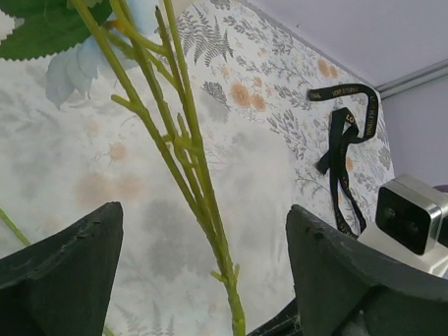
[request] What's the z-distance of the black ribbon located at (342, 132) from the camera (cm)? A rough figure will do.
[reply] about 76 cm
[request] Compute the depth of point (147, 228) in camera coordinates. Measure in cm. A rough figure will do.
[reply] about 41 cm
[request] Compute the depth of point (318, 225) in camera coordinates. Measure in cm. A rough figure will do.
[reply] about 12 cm
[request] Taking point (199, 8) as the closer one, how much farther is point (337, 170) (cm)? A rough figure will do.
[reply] about 14 cm
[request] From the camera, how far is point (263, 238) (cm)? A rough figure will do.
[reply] about 53 cm
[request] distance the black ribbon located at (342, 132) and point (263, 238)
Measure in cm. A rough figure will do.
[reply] about 34 cm
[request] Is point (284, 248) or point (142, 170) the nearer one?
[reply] point (142, 170)
